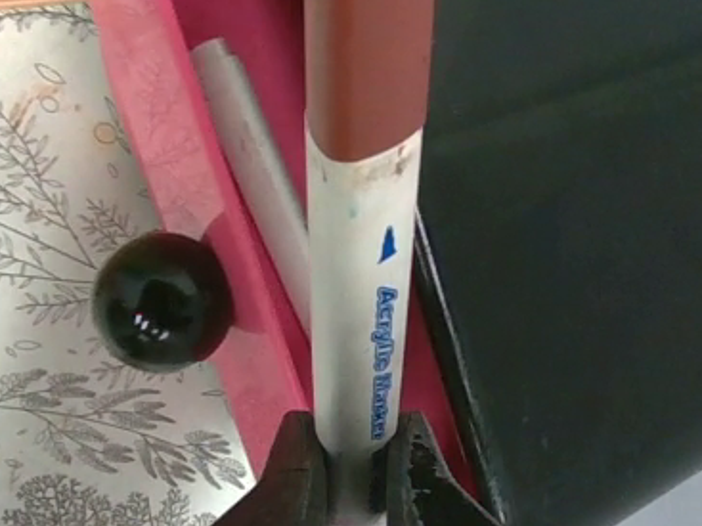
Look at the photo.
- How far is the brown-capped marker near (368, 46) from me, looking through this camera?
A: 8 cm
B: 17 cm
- A: 8 cm
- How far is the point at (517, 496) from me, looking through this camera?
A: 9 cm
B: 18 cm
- B: 18 cm
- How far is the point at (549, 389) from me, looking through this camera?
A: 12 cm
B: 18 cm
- B: 18 cm
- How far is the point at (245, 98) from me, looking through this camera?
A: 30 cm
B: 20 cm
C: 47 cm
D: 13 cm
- B: 20 cm
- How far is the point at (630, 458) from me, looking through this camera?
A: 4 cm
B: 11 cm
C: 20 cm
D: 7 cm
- C: 20 cm
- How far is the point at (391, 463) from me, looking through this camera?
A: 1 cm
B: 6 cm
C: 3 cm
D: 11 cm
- D: 11 cm
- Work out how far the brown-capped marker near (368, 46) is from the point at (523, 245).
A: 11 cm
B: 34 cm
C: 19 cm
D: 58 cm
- A: 11 cm
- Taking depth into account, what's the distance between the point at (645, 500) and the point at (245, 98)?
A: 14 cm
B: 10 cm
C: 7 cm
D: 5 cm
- A: 14 cm
